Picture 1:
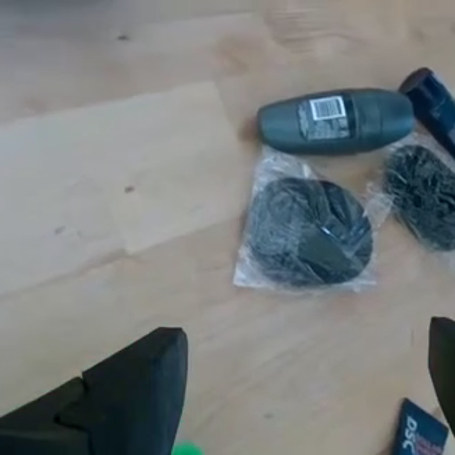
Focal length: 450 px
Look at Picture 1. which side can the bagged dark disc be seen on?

Right

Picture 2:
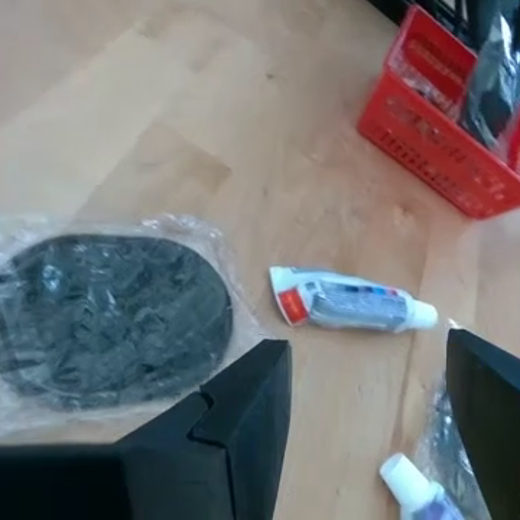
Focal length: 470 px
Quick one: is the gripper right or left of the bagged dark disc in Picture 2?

Right

